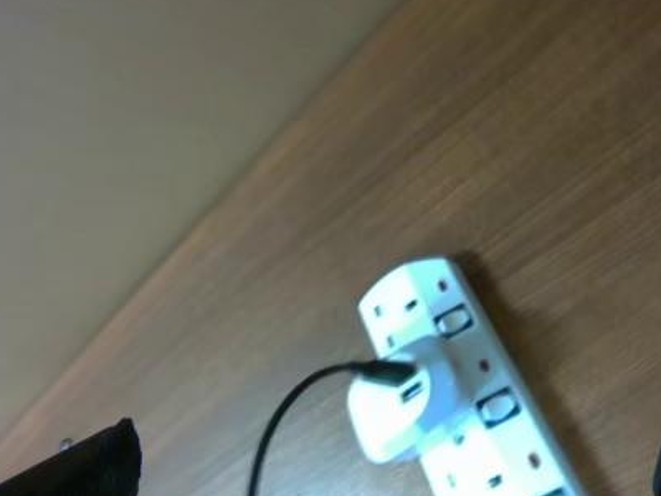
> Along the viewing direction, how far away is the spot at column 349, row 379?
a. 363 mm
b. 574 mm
a
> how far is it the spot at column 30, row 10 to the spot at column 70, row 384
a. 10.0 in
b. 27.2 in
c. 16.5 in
c
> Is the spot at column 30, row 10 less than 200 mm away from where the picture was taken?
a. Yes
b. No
b
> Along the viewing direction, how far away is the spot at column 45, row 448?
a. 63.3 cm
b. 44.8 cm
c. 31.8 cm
a
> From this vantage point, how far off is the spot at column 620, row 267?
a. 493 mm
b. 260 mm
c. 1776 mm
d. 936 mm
b
